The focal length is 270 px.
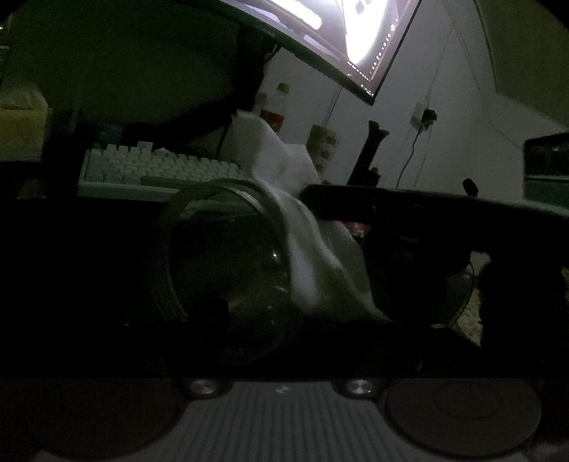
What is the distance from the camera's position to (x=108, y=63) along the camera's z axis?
1.089 ft

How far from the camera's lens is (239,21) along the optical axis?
0.814ft

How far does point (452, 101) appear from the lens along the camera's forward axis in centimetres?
112.2

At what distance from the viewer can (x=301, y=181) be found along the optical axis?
5.87 inches

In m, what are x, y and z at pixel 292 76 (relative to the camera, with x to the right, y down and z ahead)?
(0.029, -0.449, 0.608)

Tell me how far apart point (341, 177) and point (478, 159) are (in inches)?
68.68

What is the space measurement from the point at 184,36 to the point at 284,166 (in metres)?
0.492

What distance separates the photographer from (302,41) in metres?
0.308

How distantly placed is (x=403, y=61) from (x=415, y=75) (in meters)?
0.123

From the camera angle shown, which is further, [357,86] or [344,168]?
[344,168]

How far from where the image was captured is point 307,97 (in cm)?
67.4

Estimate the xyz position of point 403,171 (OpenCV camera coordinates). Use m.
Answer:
(0.599, -0.361, 1.178)

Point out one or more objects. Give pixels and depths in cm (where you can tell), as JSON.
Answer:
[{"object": "white tissue", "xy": [302, 241]}, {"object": "white keyboard", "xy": [160, 171], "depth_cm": 30.9}, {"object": "lit monitor", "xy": [338, 42], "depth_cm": 33.9}, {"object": "clear glass container", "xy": [220, 269]}]

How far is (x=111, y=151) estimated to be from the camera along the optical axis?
0.296 m

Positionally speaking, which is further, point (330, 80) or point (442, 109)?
point (442, 109)

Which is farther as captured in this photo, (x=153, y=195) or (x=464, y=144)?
(x=464, y=144)

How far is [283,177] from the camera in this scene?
14.6 centimetres

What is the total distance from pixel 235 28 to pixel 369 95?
328 mm
